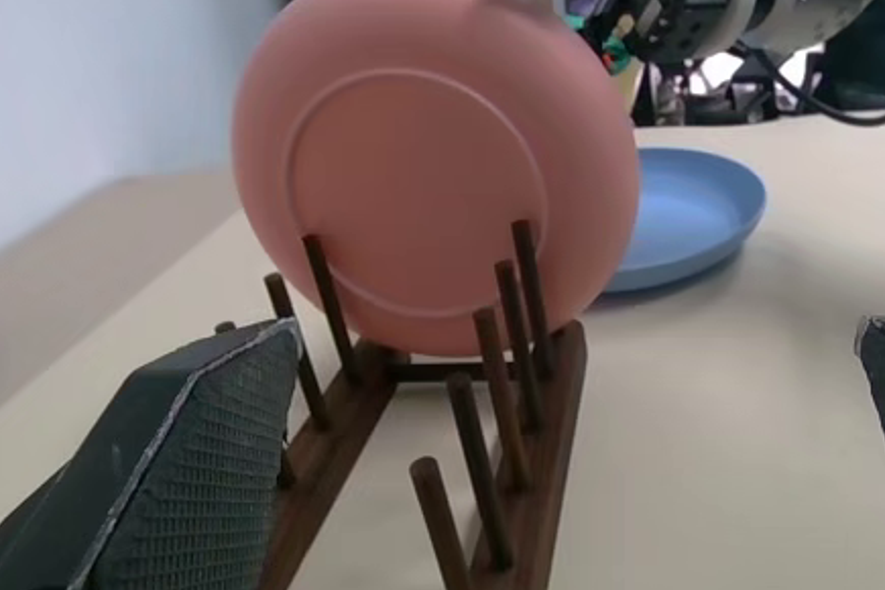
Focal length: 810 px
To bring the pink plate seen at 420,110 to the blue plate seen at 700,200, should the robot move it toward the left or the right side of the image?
right
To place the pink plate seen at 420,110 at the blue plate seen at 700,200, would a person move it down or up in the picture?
down
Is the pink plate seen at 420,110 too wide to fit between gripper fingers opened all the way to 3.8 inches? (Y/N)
Y
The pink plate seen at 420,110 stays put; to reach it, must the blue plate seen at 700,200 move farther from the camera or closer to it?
closer
